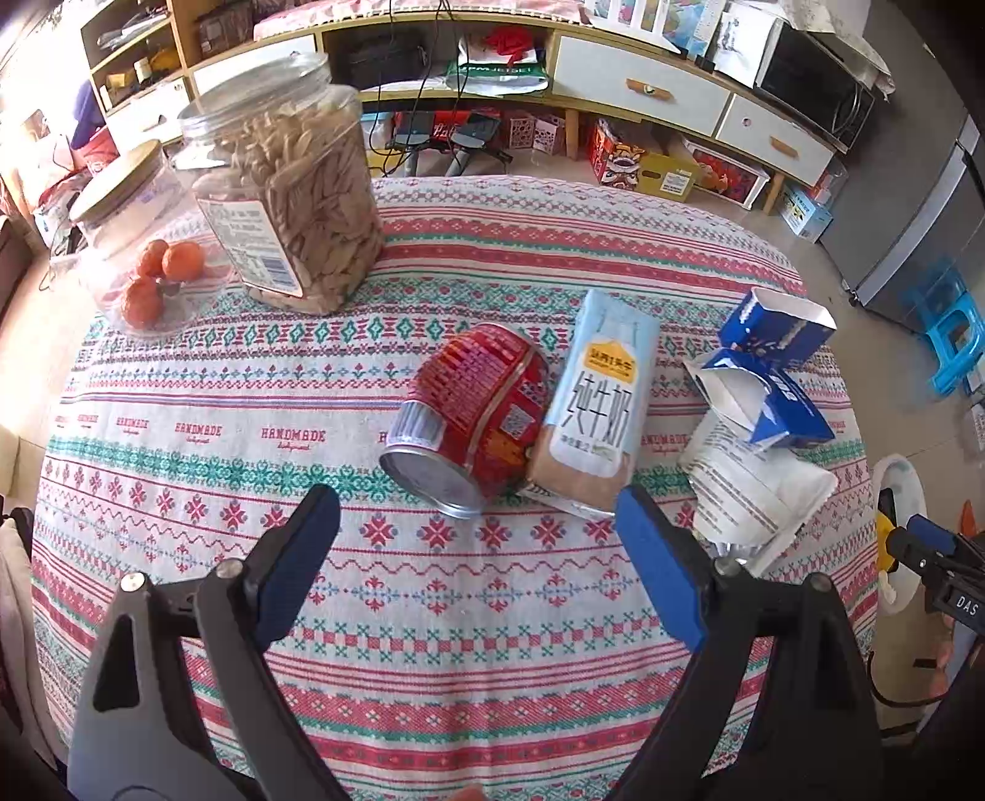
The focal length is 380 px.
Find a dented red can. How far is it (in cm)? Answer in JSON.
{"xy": [470, 418], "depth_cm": 16.9}
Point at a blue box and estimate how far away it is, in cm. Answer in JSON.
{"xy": [777, 326], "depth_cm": 19.7}
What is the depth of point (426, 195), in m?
0.281
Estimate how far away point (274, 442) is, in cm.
18.7
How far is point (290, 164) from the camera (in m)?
0.141
